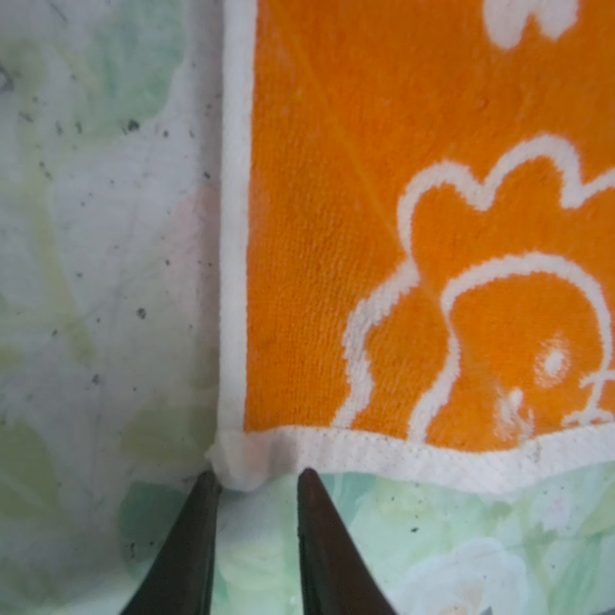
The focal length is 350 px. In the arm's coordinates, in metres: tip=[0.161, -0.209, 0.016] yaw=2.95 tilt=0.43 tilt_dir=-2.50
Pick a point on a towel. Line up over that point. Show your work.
Towel: pixel (492, 188)
Where the gripper would land: (251, 483)
Error right in the image ≈ 0.076 m
Error up in the image ≈ 0.079 m
Image right, in the arm's axes = (cos(yaw), sin(yaw)) = (cos(2.95), sin(2.95)) = (-0.982, 0.190)
Image up, in the arm's axes = (-sin(yaw), cos(yaw)) = (-0.190, -0.982)
Move = error right × image right + error up × image up = 0.076 × (-0.982, 0.190) + 0.079 × (-0.190, -0.982) = (-0.090, -0.063) m
Target = tip + move = (0.161, -0.209) + (-0.090, -0.063) = (0.071, -0.272) m
Distance to move = √((-0.090)² + (-0.063)²) = 0.110 m
Lined up already (within 0.02 m)? 0.110 ≥ 0.02, so no
